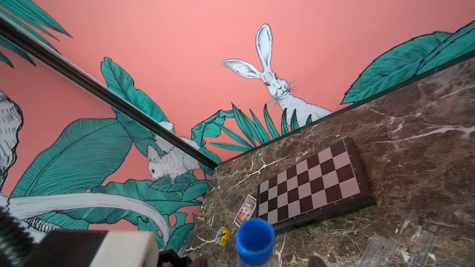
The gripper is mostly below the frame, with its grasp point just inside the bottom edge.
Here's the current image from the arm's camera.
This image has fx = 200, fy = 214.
<question>need to line the fingers up with the chessboard at 321,189, which way, left or right?</question>
<answer>right</answer>
<question>How far should I advance the hand so its fingertips are level with the chessboard at 321,189?</question>
<answer>27.6cm</answer>
